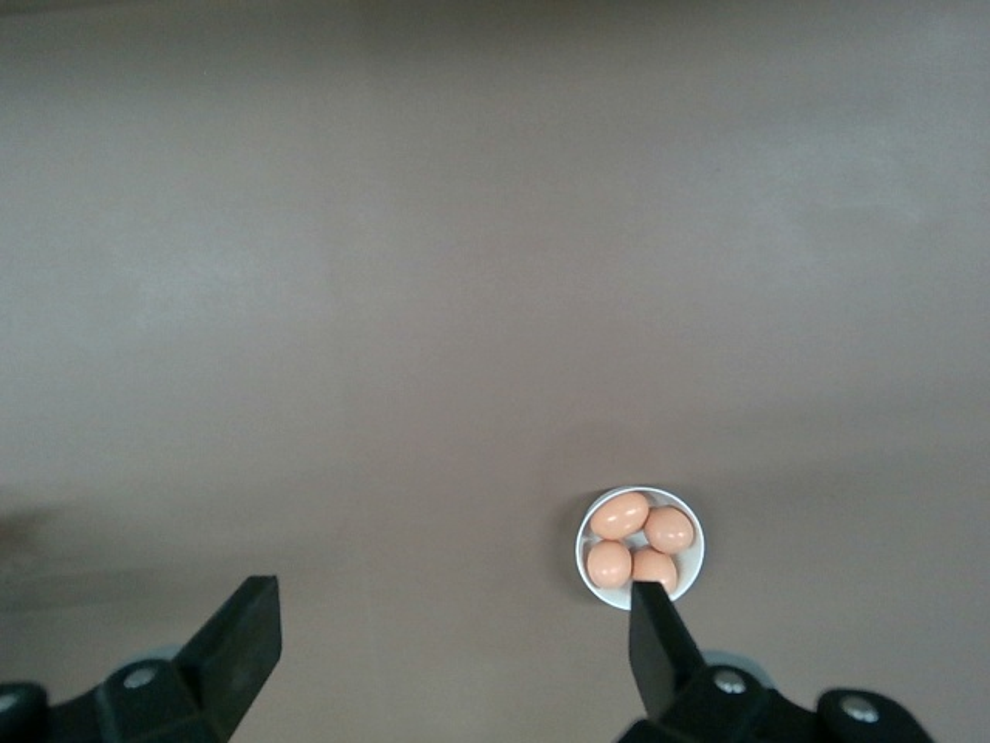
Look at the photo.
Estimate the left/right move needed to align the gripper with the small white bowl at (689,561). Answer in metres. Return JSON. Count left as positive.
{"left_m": -0.191}
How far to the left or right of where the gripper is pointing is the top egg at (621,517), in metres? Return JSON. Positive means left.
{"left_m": -0.127}
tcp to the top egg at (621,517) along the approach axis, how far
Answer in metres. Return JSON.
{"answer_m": 0.376}
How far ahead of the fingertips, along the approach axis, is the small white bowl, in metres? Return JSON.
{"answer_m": 0.373}
